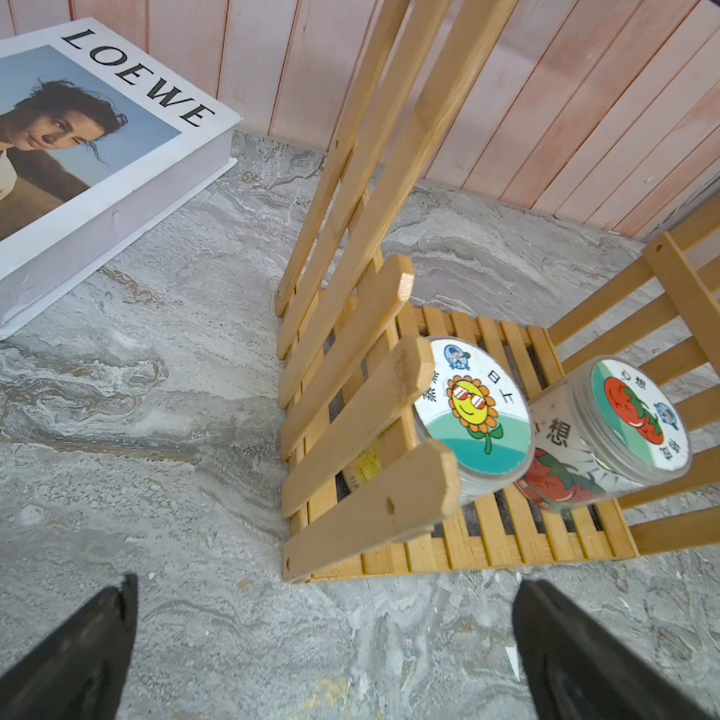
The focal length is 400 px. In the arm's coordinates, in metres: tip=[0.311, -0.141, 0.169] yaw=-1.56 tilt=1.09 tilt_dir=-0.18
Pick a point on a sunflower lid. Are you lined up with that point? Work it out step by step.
Sunflower lid: pixel (473, 411)
Spot straight below the gripper: (227, 629)
Error right in the image: about 0.099 m
Error up in the image: about 0.087 m
Image right, in the arm's axes = (cos(yaw), sin(yaw)) = (cos(-1.56), sin(-1.56)) = (0.011, -1.000)
Image up, in the arm's axes = (-sin(yaw), cos(yaw)) = (1.000, 0.011)
Move = error right * image right + error up * image up = 0.099 * (0.011, -1.000) + 0.087 * (1.000, 0.011) = (0.088, -0.098) m
Target = tip + move = (0.311, -0.141) + (0.088, -0.098) = (0.399, -0.239) m
Distance to move = sqrt(0.088^2 + (-0.098)^2) = 0.132 m
Lined up (within 0.02 m)? 0.132 >= 0.02, so no
